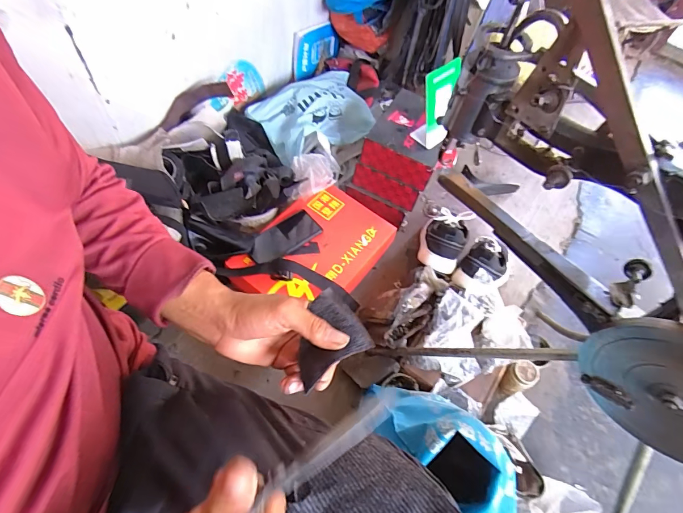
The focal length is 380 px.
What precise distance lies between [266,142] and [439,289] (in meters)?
0.529

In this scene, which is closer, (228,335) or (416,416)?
(228,335)

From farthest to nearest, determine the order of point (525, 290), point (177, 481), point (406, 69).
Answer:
point (406, 69) → point (525, 290) → point (177, 481)

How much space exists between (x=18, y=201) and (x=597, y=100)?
0.446 m

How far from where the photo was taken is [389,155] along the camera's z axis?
2.643ft

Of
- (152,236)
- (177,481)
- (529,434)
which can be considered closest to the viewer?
(177,481)

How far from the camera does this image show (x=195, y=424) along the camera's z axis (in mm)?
333

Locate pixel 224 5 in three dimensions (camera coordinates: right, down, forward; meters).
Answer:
(-0.227, -0.488, 0.731)

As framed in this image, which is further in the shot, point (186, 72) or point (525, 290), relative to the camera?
point (525, 290)

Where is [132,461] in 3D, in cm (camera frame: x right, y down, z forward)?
(-17.7, 17.3, 31.8)

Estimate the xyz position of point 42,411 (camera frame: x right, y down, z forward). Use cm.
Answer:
(-18.9, 9.8, 23.8)

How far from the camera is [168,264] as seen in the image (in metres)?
0.351

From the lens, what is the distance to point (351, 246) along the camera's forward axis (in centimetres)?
78.5

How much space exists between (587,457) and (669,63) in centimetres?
142.8

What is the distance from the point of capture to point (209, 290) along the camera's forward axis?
0.354 meters

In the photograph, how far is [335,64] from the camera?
107.8 centimetres

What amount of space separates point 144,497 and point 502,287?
80.7 centimetres

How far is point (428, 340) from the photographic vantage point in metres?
0.693

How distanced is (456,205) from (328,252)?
43.7cm

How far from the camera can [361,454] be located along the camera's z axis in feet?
1.074

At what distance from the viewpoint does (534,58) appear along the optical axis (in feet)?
1.139

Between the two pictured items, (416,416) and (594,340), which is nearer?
(594,340)

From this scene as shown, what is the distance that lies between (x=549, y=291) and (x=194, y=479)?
0.862 meters
